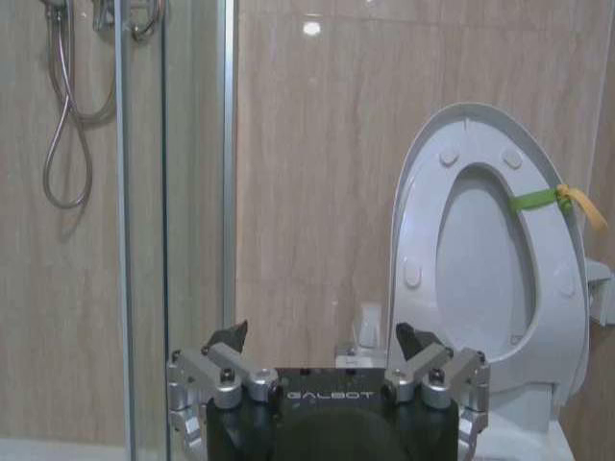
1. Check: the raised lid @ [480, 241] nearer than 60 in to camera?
yes
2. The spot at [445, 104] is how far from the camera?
36.1 in
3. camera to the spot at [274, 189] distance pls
37.9 in
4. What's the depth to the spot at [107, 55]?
36.7 in
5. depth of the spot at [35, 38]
36.8 in
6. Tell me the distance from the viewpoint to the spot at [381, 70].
35.9 in
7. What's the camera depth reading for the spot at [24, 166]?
37.8 in
